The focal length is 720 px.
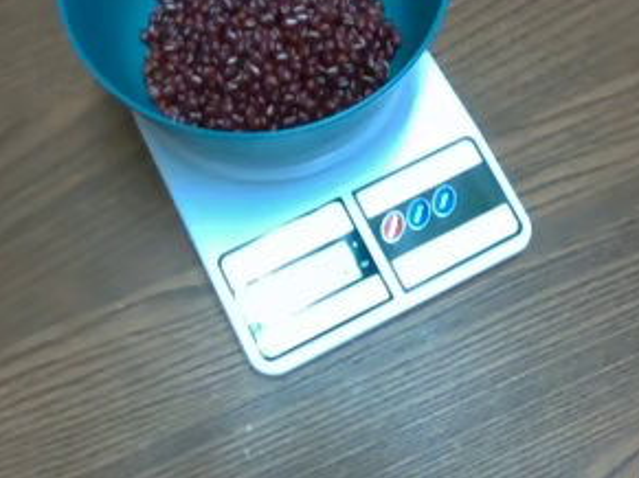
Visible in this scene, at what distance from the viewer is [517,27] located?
40.2 centimetres

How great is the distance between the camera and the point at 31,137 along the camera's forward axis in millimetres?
388

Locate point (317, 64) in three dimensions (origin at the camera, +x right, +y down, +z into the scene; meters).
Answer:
(-0.001, -0.081, 0.328)

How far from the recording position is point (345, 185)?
1.154 feet

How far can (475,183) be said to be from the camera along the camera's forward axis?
1.164 feet

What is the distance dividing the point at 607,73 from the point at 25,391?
34.8 cm

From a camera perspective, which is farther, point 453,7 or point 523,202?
point 453,7

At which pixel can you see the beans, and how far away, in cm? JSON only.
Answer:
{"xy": [268, 33], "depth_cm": 33.5}

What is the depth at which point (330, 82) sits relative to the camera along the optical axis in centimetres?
32.6

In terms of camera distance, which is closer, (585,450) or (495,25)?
(585,450)

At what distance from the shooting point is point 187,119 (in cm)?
32.9

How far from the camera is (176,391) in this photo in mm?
348

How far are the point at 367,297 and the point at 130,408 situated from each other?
0.413 feet

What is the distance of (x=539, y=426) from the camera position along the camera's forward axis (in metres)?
0.340

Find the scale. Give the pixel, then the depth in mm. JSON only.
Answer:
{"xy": [315, 262], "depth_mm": 345}

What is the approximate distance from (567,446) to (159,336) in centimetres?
20.2

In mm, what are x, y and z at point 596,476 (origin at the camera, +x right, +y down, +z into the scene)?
(128, 110, 333)

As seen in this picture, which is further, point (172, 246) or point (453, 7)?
point (453, 7)

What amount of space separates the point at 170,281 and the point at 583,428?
0.212 m
